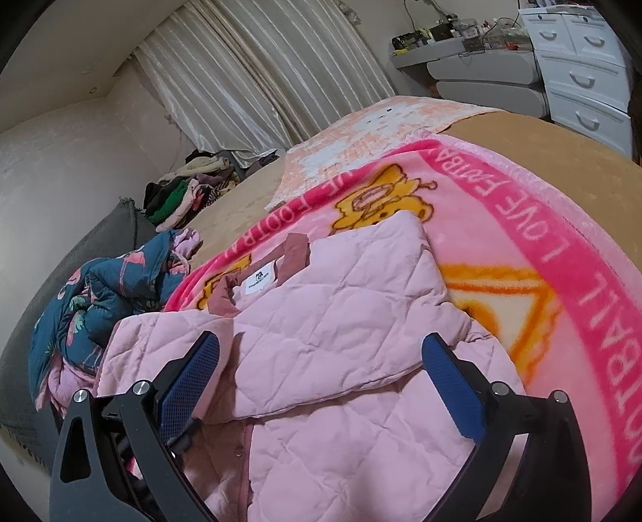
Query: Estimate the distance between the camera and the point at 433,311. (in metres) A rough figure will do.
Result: 0.20 m
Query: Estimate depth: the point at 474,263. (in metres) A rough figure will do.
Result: 0.25 m
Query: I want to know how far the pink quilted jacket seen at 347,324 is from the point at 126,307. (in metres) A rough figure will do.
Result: 0.94 m
